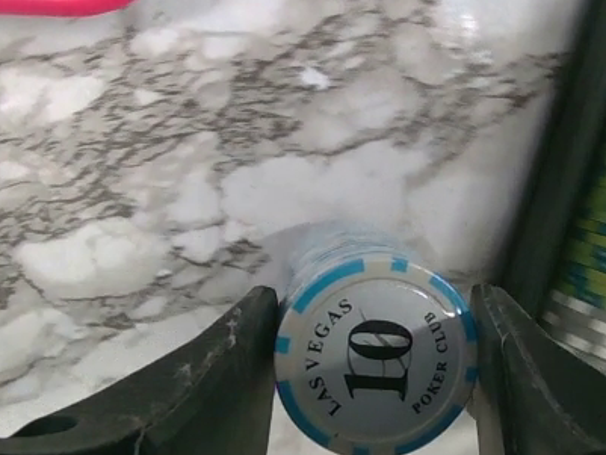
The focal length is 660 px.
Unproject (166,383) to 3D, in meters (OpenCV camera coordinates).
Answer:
(-0.018, 0.021, 0.094)

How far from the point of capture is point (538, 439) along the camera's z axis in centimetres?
7.4

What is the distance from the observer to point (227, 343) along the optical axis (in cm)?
10.8

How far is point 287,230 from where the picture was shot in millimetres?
208

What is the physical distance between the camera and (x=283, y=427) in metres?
0.217

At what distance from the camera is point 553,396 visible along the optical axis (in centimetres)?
8.0

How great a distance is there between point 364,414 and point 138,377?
1.85 inches

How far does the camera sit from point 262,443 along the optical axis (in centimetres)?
12.4

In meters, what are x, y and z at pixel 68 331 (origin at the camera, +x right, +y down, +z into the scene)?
(-0.067, 0.030, 0.205)

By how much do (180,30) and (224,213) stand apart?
5.5 cm

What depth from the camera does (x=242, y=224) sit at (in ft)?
0.676

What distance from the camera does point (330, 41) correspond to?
0.201m

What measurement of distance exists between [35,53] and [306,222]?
8.9 cm

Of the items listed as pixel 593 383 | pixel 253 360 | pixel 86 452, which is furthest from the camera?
pixel 253 360

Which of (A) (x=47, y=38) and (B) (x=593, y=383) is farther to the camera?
(A) (x=47, y=38)

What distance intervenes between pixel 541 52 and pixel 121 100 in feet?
0.436

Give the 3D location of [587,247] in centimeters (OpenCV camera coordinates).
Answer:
(8.3, 0.6, 18.2)

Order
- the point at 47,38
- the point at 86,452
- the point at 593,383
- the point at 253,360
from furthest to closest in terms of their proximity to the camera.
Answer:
the point at 47,38, the point at 253,360, the point at 593,383, the point at 86,452

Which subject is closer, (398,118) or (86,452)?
(86,452)

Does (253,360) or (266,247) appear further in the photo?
(266,247)

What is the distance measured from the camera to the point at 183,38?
197mm

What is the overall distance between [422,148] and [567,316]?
0.229 feet

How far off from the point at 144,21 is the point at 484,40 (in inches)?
4.08
